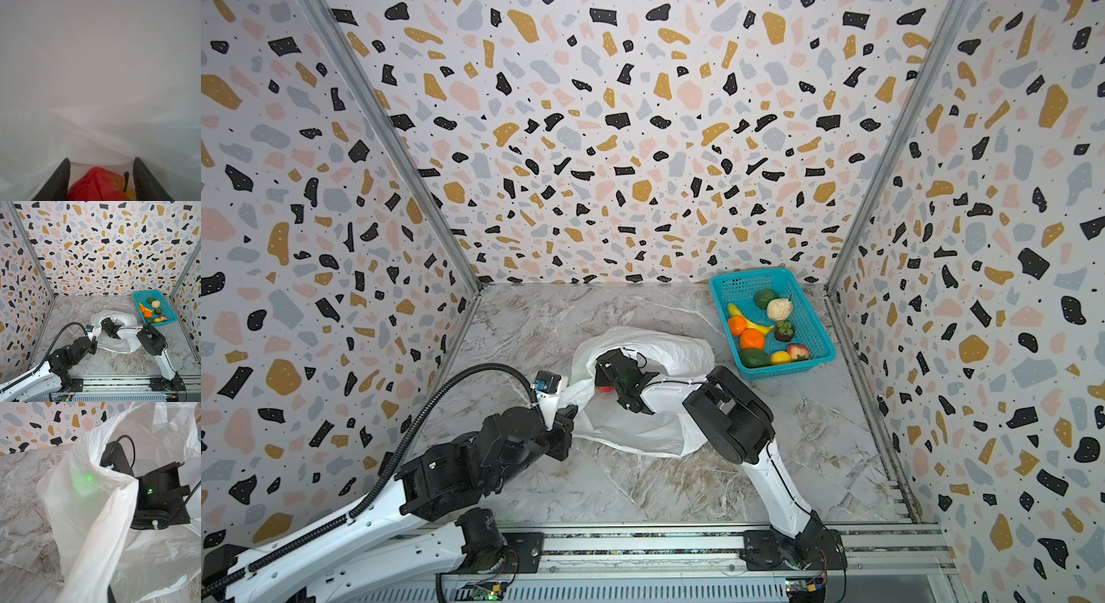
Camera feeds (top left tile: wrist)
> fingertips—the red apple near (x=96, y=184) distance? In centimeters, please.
about 1.5 cm
